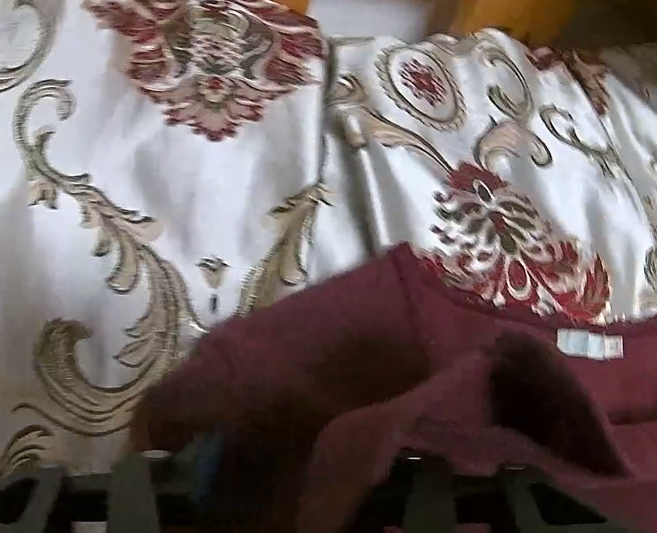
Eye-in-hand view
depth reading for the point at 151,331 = 19.0 centimeters
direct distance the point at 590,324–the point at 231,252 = 19.8 centimeters
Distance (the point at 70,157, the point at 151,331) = 10.3 centimeters
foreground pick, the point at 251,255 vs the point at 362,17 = The point at 251,255
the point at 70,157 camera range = 21.6 centimeters
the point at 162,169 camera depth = 23.4 centimeters
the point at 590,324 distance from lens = 24.6 centimeters
